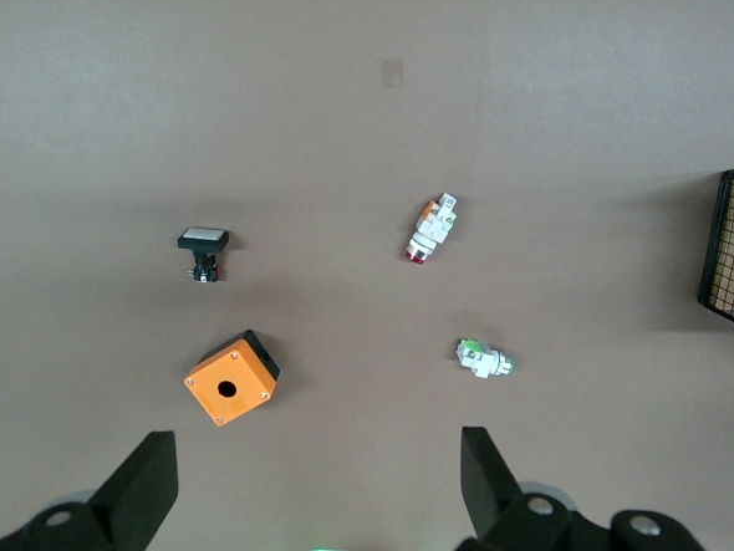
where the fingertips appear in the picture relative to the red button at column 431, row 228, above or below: below
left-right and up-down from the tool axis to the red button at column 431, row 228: right by 0.096 m, up by 0.062 m
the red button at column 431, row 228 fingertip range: 0.387 m
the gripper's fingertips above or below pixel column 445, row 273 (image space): below
